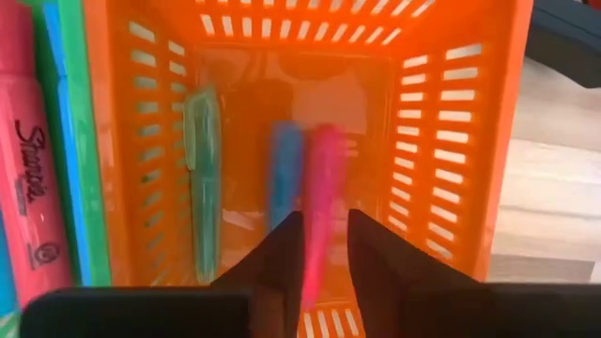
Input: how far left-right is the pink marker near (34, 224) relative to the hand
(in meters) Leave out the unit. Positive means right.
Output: -0.113
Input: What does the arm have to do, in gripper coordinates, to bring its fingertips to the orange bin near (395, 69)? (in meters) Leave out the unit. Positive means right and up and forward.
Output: (0.034, 0.050, 0.049)
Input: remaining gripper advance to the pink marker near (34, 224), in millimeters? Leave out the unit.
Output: 6
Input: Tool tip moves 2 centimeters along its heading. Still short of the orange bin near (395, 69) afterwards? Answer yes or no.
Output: yes
